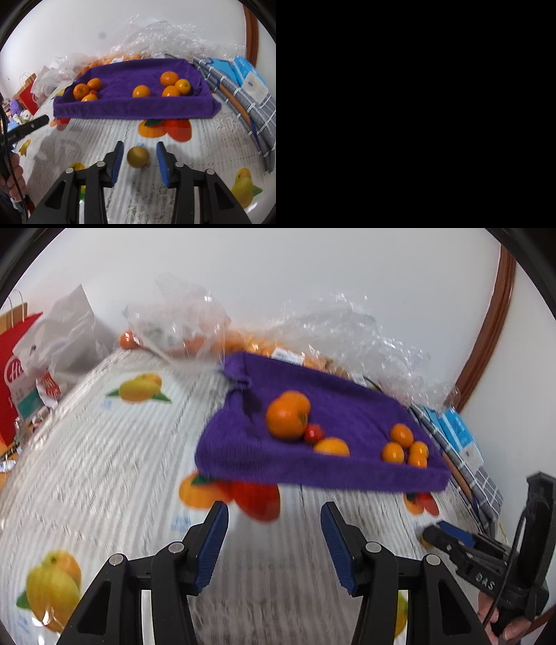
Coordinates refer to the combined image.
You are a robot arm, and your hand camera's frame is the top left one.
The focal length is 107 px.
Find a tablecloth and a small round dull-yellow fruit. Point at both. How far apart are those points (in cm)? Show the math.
Tablecloth: at (215, 146), depth ≈ 12.1 cm
Small round dull-yellow fruit: at (138, 157), depth ≈ 11.1 cm
Difference in the image plane ≈ 11.2 cm
Depth difference = 12.1 − 11.1 = 1.0 cm
Total distance = √(difference in the image plane² + depth difference²) = √(11.2² + 1.0²) = 11.2 cm
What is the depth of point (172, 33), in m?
0.31
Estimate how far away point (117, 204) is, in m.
0.09
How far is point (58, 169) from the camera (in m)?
0.12
